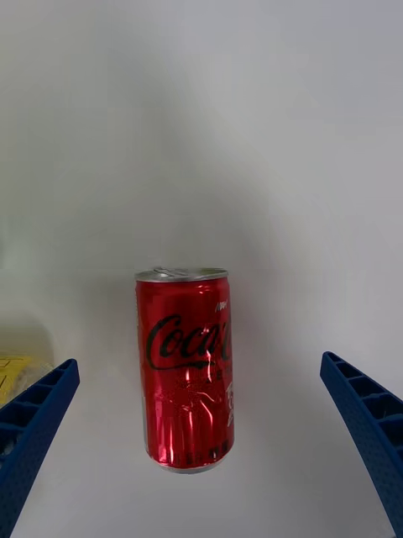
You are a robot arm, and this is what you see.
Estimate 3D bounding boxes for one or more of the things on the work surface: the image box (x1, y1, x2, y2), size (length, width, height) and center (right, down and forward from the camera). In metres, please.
1. red soda can: [136, 268, 234, 473]; [0.100, 0.049, 0.054]; [-0.008, 0.051, 0.190] m

